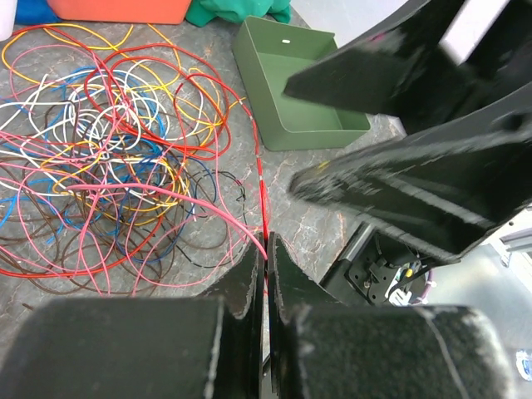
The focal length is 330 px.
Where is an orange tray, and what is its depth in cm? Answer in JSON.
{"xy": [158, 16], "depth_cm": 46.1}
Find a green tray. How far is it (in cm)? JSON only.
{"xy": [272, 50], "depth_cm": 56.4}
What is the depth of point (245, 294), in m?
0.079
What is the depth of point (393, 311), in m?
0.033
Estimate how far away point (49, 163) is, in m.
0.342
